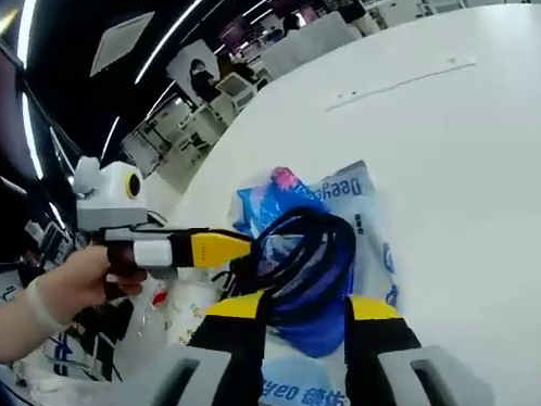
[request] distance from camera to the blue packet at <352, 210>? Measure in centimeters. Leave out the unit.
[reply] 19.0
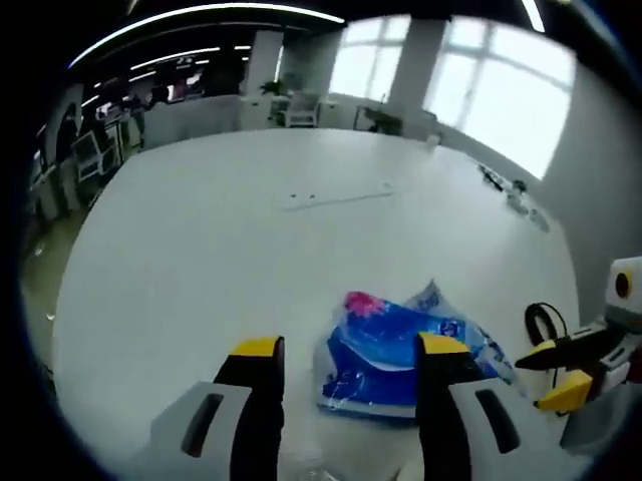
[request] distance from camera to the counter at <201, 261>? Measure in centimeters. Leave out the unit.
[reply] 21.0
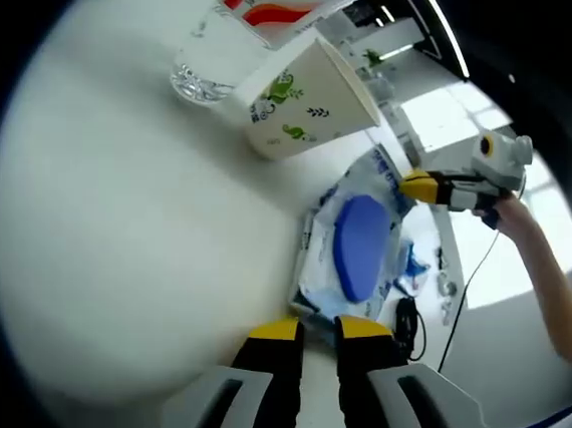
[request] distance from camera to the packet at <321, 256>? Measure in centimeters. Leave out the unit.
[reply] 14.9
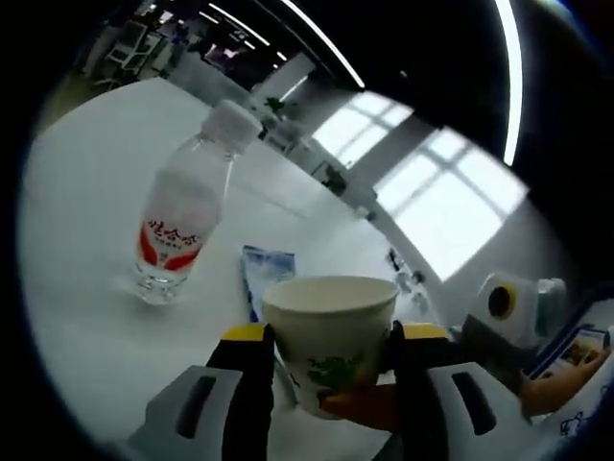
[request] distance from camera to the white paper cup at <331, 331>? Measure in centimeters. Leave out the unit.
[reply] 7.7
